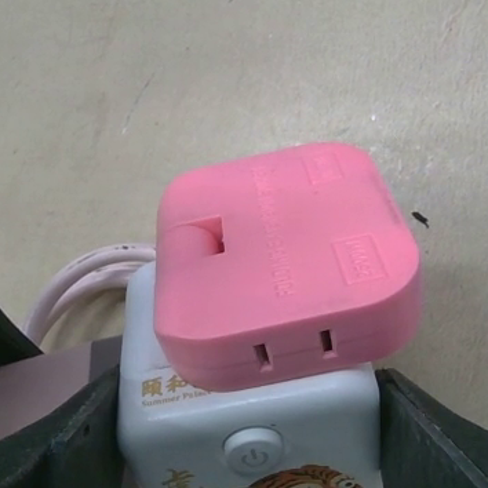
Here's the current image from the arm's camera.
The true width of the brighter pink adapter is 0.054 m.
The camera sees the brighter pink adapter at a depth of 0.123 m.
